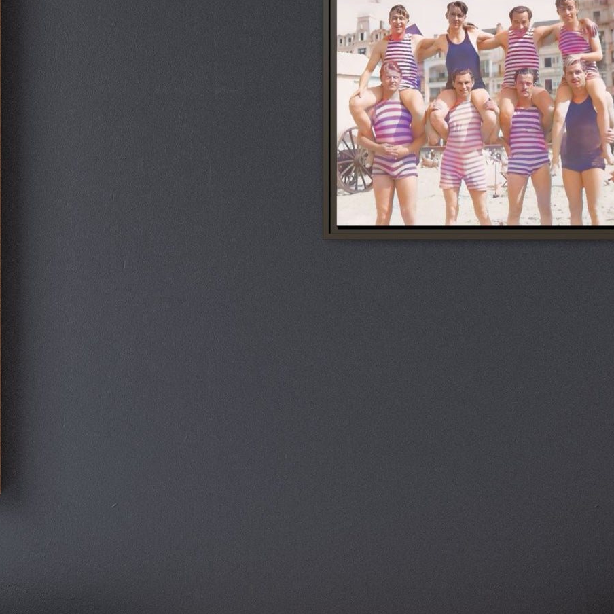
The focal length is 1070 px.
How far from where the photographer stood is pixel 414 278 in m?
2.11

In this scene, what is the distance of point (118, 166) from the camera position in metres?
2.14

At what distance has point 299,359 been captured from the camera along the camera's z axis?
2136 mm

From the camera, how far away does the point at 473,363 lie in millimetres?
2113

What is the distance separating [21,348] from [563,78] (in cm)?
119

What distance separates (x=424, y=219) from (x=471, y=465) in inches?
19.5

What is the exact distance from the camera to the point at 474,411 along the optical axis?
2.12m

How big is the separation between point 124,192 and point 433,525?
2.94ft

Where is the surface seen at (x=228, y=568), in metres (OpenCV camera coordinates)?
(-0.15, 0.51, 2.17)

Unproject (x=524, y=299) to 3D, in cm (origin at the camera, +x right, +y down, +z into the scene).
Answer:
(43, -2, 210)

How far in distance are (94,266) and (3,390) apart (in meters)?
0.30

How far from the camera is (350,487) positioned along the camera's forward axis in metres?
2.15

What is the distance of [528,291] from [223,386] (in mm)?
630

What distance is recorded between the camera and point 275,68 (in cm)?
210

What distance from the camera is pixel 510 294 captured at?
210 cm

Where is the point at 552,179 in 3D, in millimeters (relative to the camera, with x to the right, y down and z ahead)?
(480, -248, 2059)

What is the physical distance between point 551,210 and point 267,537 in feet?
2.79

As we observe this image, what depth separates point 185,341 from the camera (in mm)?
2150
